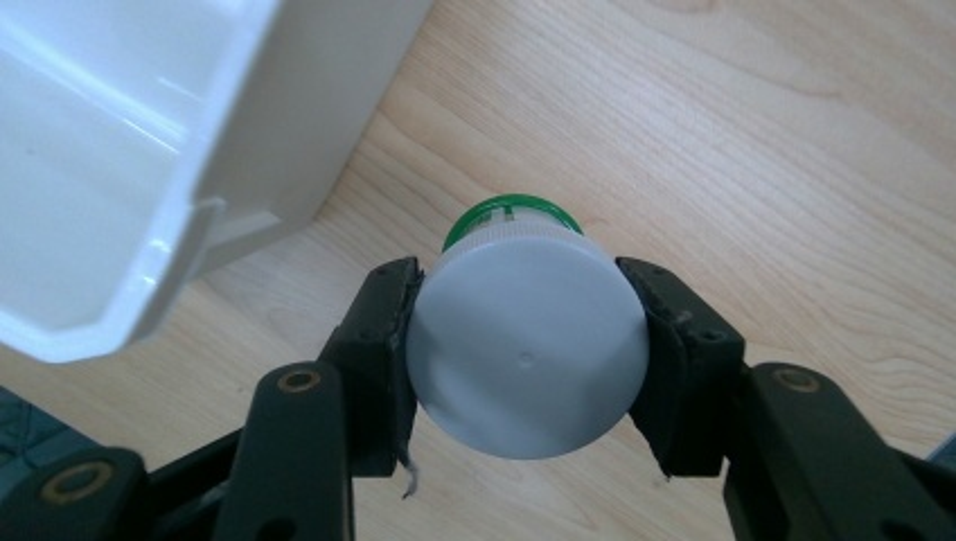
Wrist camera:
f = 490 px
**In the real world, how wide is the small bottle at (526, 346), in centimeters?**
Somewhere near 4.1 centimeters.

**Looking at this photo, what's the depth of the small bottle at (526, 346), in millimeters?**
It's 82 millimeters away.

